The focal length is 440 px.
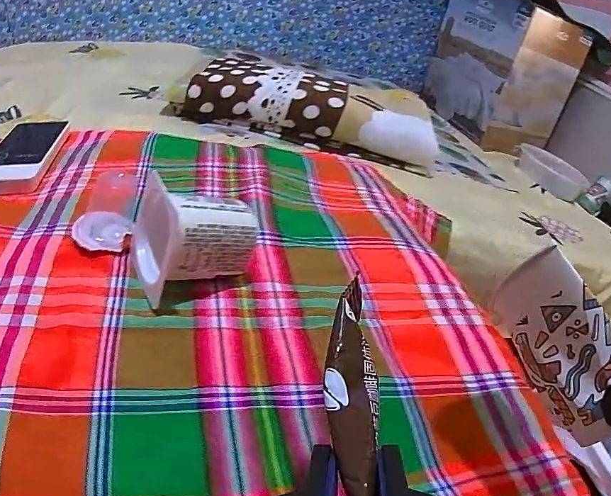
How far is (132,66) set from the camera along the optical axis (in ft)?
3.111

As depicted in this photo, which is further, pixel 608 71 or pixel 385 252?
pixel 608 71

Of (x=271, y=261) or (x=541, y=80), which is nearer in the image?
(x=271, y=261)

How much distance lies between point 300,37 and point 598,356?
133.6cm

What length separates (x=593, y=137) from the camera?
108.7 cm

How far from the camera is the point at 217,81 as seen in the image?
27.50 inches

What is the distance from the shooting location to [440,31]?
4.177 ft

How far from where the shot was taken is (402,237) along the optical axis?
13.65 inches

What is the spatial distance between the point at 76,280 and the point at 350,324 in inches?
6.91

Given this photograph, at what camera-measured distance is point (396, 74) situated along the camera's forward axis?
139.0 cm

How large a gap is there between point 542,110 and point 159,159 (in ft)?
3.856

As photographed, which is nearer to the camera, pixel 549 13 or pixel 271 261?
pixel 271 261

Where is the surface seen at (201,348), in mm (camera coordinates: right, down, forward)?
(-53, 49, 210)

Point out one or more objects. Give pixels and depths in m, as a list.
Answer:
- plaid cloth [11, 416]: 0.149 m
- brown sachet [350, 400]: 0.109 m
- white tub [202, 243]: 0.223 m

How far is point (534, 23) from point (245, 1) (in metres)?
0.801

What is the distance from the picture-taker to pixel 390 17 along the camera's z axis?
1263mm

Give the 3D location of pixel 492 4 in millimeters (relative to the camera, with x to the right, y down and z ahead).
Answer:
(491, -734, 1033)

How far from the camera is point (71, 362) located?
18.2cm
